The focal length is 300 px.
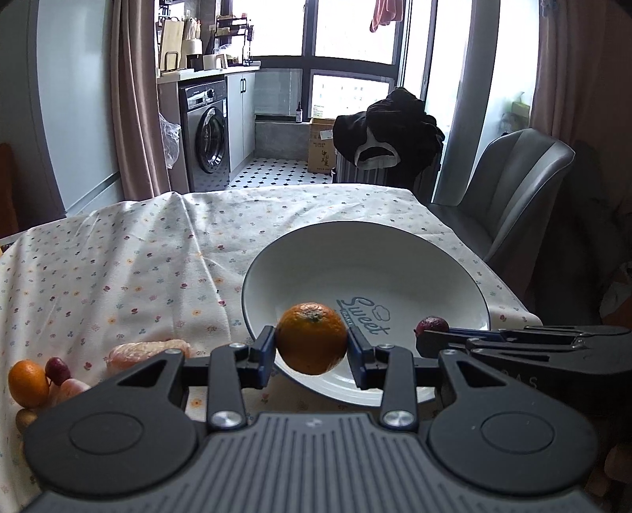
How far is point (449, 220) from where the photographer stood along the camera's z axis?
3.458 feet

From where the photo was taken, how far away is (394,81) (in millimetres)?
2205

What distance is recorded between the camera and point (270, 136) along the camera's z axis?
258.0cm

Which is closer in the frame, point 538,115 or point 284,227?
point 284,227

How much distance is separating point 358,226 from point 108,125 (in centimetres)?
106.5

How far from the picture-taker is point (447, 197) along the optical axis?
1.202m

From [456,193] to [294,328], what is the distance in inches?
49.27

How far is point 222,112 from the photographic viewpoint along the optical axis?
1740mm

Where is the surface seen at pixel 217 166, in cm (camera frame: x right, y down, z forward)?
(-64.2, -65.4, 183.7)

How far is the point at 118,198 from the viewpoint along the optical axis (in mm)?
969

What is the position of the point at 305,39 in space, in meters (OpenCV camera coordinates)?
(-0.070, -1.992, 2.060)

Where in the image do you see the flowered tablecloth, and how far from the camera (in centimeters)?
(119, 268), 27.5 centimeters

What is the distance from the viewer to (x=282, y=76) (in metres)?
2.316

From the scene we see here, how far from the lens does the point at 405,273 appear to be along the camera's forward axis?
292 mm

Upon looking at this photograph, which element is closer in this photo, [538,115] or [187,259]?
[187,259]

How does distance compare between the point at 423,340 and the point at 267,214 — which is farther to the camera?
the point at 267,214

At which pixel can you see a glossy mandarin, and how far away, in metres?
(311, 337), 0.134 metres

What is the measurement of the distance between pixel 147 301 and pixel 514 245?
0.956m

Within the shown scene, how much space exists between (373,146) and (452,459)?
117.2 cm
